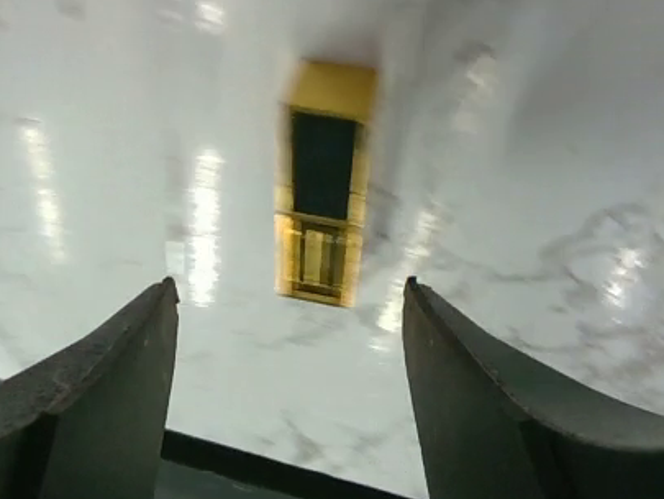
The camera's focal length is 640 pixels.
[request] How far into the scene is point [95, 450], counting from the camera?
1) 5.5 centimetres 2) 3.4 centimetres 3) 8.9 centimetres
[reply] 3
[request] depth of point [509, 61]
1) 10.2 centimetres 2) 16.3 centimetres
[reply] 2
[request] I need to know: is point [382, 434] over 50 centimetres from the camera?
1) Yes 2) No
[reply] 2
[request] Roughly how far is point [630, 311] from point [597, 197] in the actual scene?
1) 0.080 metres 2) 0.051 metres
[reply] 2
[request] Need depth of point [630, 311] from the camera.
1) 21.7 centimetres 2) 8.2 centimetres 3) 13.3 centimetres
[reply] 1
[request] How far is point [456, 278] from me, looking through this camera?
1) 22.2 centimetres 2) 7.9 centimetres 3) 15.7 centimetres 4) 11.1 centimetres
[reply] 1
